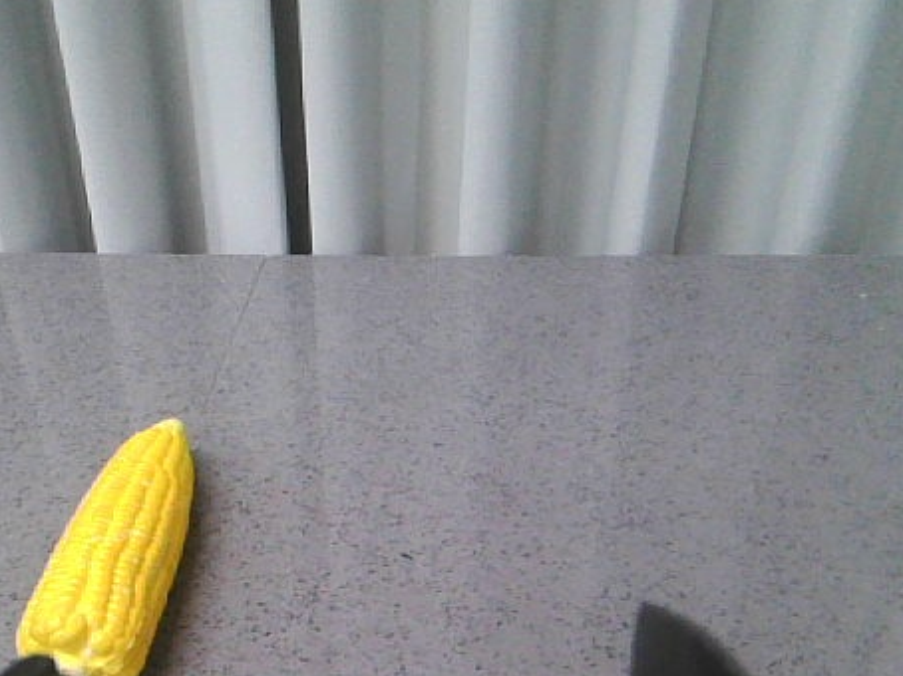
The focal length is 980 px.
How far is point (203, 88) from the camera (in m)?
0.702
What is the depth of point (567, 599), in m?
0.420
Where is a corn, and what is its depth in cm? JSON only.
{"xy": [96, 607], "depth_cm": 35.7}
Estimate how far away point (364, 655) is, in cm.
39.6
